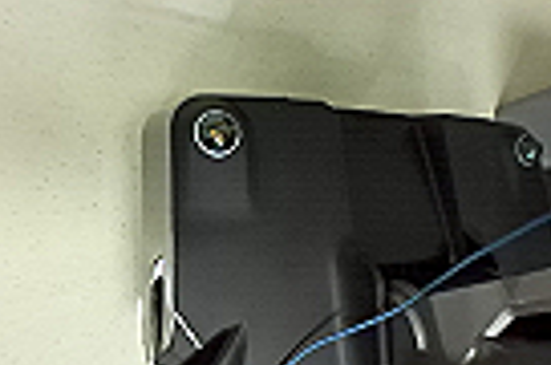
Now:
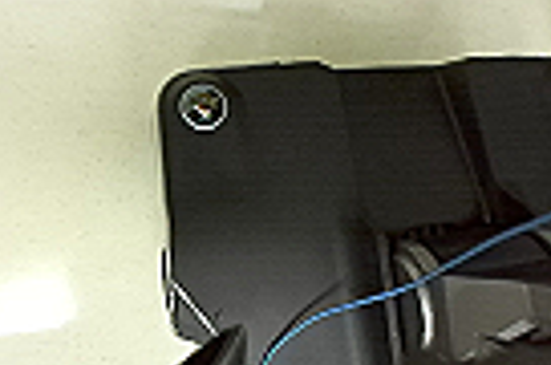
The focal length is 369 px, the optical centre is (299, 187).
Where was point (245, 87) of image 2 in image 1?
[256, 118]
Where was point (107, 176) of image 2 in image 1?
[70, 183]
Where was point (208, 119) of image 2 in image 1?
[220, 146]
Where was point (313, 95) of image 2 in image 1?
[319, 134]
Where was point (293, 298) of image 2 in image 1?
[292, 329]
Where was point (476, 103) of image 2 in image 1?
[450, 156]
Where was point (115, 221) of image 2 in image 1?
[75, 232]
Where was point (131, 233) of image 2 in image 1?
[92, 246]
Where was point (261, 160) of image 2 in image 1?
[268, 192]
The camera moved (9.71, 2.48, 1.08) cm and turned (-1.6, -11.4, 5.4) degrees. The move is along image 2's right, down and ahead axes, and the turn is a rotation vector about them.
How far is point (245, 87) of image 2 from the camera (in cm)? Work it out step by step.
In image 1: (256, 118)
Lens distortion: small
Without the rotation = (256, 118) rotated by (1.6, 11.4, -5.4) degrees = (323, 109)
Parallax in x = 323 − 245 = 78 px
Pixels from centre = 323 − 299 = 24 px
Depth = (focal length × move right − pixels from centre × move ahead) ÷ parallax = (369 × 9.71 − 24 × 1.08) ÷ 78 = (3582.99 − 25.92) ÷ 78 = 3557.07 ÷ 78 = 45.6 cm
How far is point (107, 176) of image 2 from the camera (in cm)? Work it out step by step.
In image 1: (70, 183)
Lens distortion: small
Without the rotation = (70, 183) rotated by (1.6, 11.4, -5.4) degrees = (162, 190)
Parallax in x = 162 − 107 = 55 px
Pixels from centre = 162 − 299 = -137 px
Depth = (focal length × move right − pixels from centre × move ahead) ÷ parallax = (369 × 9.71 − (-137) × 1.08) ÷ 55 = (3582.99 − (-147.96)) ÷ 55 = 3730.95 ÷ 55 = 67.8 cm
